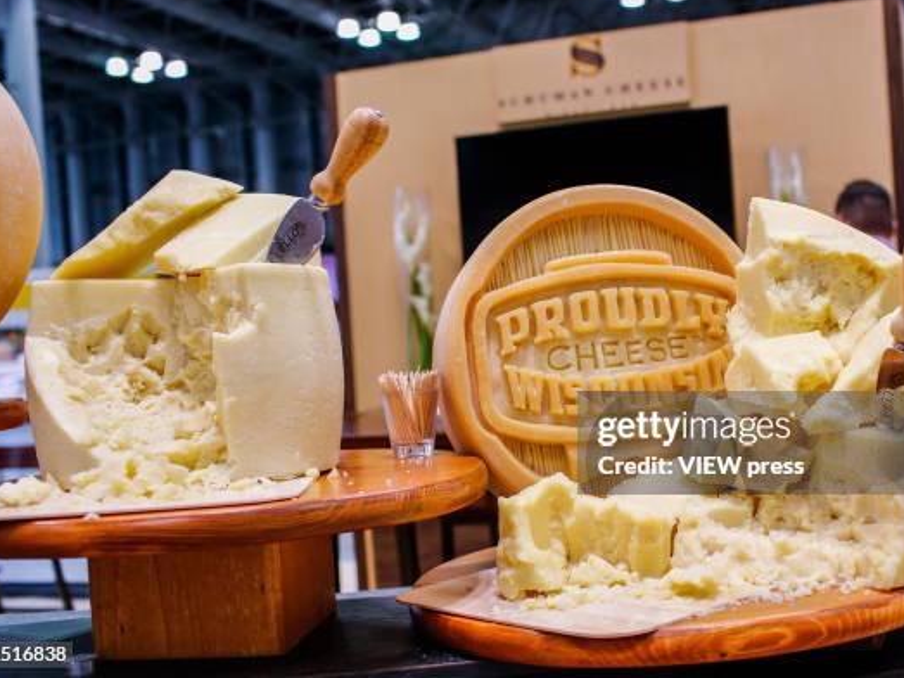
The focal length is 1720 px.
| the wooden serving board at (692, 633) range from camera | 4.9 ft |
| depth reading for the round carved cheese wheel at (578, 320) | 6.1 ft |
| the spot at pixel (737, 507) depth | 5.4 ft |
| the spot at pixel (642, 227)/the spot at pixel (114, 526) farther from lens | The spot at pixel (642, 227) |
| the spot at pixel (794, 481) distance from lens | 5.4 ft |
